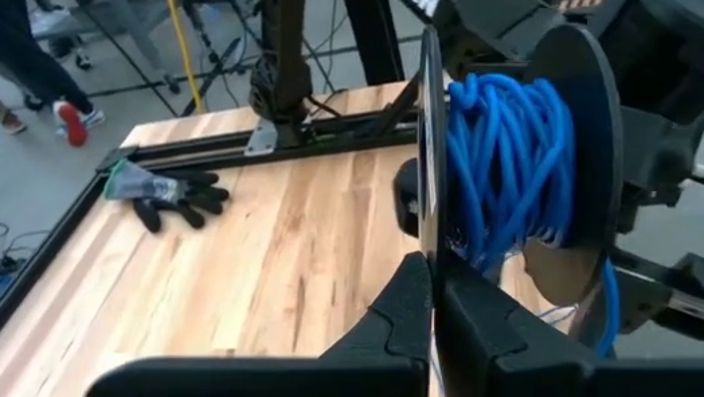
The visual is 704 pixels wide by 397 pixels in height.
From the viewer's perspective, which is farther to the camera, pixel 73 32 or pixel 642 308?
pixel 73 32

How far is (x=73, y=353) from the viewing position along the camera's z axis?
1.804ft

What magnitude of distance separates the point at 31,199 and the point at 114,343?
2187 millimetres

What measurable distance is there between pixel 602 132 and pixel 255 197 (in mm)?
610

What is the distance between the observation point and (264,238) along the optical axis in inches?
23.78

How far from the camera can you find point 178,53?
2.965m

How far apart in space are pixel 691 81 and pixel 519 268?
0.298 metres

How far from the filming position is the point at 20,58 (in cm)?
235.9

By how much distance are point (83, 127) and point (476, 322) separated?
2.963m

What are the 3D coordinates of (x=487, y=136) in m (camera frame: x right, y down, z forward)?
(0.034, -0.016, 0.107)

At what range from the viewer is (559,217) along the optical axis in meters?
0.107

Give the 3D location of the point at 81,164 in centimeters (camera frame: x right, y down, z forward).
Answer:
(-143.5, -17.8, 241.9)

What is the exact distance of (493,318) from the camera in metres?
0.068

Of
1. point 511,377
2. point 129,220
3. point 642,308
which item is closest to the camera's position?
point 511,377

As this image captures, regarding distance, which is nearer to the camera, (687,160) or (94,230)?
(687,160)

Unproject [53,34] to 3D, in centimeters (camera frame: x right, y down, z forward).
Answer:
(-188.9, -104.1, 289.8)

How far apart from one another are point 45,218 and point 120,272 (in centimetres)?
187.1

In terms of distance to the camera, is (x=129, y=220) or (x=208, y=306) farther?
(x=129, y=220)

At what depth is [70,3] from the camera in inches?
120.47

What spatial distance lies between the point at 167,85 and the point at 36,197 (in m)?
0.962

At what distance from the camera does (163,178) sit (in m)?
0.724

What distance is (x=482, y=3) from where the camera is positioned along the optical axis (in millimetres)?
287

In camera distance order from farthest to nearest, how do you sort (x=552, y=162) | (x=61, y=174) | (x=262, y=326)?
(x=61, y=174) → (x=262, y=326) → (x=552, y=162)
